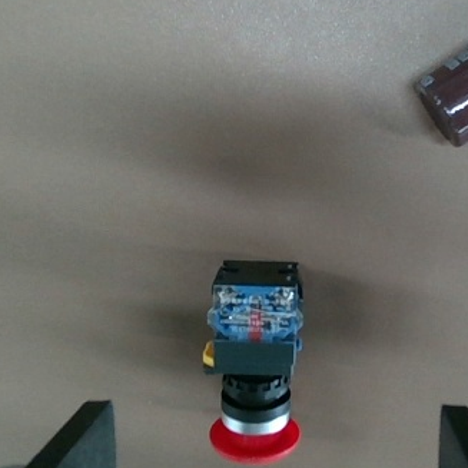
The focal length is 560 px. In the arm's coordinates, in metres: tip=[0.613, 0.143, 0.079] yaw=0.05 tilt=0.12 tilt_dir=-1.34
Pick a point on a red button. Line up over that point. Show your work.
Red button: at (255, 364)
Going straight down, the gripper lands at: (286, 336)
Offset right in the picture ≈ -0.013 m
Offset up in the picture ≈ -0.011 m
Picture right, in the arm's axes = (cos(yaw), sin(yaw)) = (cos(0.05), sin(0.05)) = (0.999, 0.050)
Picture up, in the arm's axes = (-sin(yaw), cos(yaw)) = (-0.050, 0.999)
Move = offset right × picture right + offset up × picture up = -0.013 × (0.999, 0.050) + (-0.011) × (-0.050, 0.999) = (-0.012, -0.012) m
Goal = tip + move = (0.613, 0.143) + (-0.012, -0.012) = (0.601, 0.131) m
Distance to move = √((-0.012)² + (-0.012)²) = 0.017 m
Already lined up (within 0.02 m)? 0.017 < 0.02, so yes
